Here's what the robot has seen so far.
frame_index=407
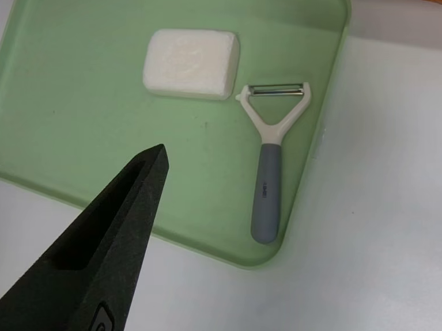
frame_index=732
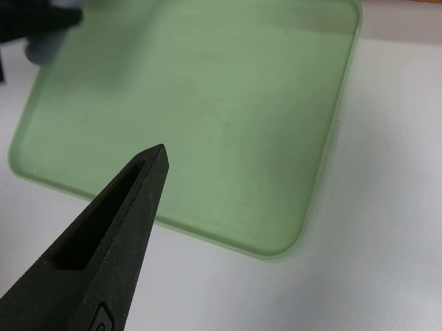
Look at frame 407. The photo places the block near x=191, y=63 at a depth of 14 inches.
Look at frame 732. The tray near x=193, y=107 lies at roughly 16 inches from the camera.
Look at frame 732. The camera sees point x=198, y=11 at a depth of 17 inches.
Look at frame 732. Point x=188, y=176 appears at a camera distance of 15 inches.
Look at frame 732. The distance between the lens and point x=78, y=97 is 19 inches.
